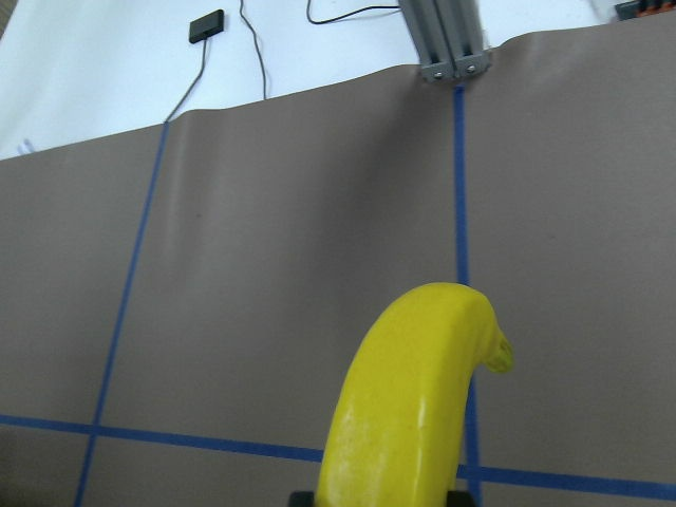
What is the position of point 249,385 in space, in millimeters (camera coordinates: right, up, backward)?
(-85, -128, -469)

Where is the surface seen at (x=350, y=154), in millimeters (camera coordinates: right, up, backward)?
(13, 104, -523)

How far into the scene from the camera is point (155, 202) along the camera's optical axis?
2.040 feet

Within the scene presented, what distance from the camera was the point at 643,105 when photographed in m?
0.413

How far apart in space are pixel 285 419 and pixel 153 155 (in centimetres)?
41.0

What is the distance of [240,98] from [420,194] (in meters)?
0.447

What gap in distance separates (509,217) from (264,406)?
28.1 cm

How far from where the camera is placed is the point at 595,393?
35.1 cm

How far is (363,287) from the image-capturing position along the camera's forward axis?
45.8 centimetres

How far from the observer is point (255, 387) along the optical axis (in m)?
0.466

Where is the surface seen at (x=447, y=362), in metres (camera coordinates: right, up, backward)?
(0.029, -0.030, -0.131)

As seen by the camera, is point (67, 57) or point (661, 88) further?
point (67, 57)

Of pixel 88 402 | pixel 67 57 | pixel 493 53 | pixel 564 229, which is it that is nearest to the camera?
pixel 564 229

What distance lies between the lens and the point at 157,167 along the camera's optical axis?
645 mm

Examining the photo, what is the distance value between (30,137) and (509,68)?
3.205 ft

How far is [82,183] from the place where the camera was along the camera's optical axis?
0.702 metres

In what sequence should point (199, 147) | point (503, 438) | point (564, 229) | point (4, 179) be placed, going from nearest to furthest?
1. point (503, 438)
2. point (564, 229)
3. point (199, 147)
4. point (4, 179)

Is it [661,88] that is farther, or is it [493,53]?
[493,53]

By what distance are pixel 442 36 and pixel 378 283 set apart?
0.238 meters

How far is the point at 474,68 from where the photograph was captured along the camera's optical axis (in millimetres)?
484

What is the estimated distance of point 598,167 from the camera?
1.343ft

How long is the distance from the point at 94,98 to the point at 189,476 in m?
0.805

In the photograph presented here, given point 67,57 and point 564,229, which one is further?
point 67,57
